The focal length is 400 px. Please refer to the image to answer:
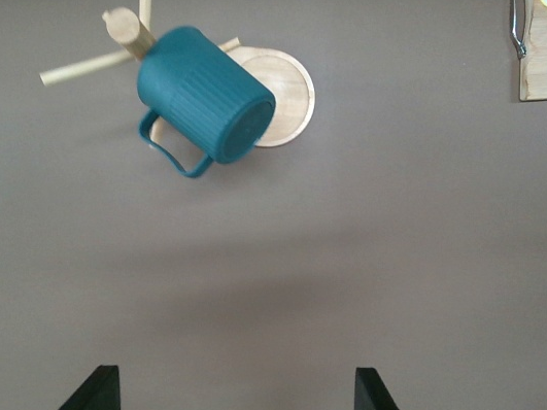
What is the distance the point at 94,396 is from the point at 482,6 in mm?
683

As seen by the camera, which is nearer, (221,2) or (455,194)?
(221,2)

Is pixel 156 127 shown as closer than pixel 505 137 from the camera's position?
Yes

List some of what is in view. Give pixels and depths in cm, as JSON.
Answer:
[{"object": "cup", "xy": [204, 95], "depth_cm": 31.9}, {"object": "rack", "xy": [286, 87], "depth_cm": 57.9}]

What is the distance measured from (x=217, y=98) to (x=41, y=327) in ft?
1.671

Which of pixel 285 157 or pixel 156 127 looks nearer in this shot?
pixel 156 127

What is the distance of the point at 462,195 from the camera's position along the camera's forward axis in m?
0.621

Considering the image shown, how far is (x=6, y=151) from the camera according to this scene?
57.3 cm

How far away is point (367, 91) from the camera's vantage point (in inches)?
23.42

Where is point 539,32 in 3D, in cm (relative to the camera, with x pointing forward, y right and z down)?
(58.4, 37.7, -24.5)

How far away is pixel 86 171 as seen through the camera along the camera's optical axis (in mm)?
583

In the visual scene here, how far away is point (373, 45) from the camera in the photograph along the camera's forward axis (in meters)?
0.588

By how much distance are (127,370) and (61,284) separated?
17.1 centimetres

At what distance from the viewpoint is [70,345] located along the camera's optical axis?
0.610 m

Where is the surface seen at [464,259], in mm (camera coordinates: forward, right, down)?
(632, 301, 86)

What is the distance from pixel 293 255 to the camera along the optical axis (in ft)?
2.020

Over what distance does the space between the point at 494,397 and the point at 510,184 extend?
0.358 m

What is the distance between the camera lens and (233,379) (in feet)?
2.076
